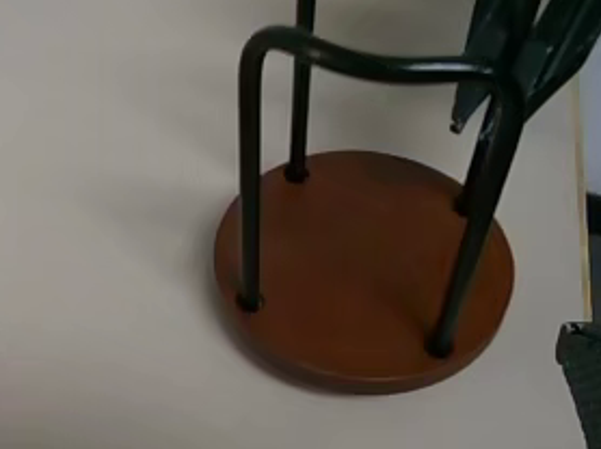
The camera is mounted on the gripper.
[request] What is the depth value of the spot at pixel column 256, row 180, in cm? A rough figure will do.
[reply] 27 cm
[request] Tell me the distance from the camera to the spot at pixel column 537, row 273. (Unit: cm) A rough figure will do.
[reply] 34 cm
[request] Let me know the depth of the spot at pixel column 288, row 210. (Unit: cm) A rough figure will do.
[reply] 34 cm
